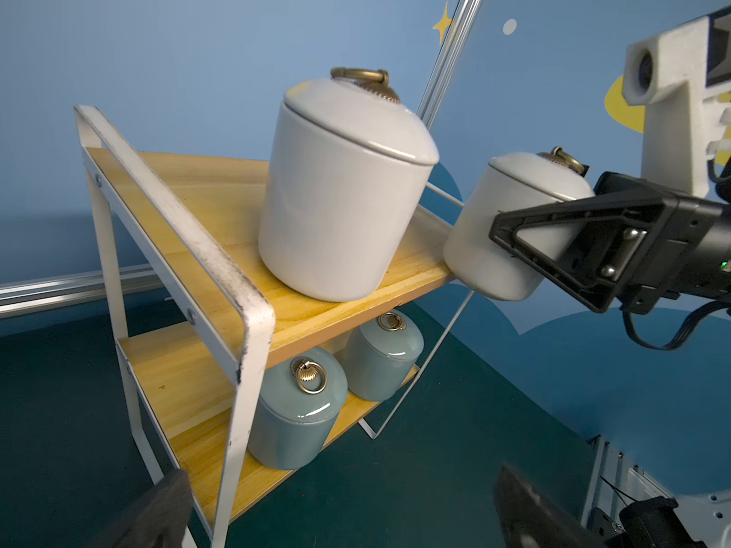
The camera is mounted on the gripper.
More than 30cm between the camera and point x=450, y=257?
no
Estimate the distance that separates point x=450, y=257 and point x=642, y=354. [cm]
65.0
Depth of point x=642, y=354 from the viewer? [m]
0.648
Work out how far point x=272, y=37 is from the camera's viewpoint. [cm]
46.7
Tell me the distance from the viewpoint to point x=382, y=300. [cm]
17.8
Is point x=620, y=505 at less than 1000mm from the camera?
yes
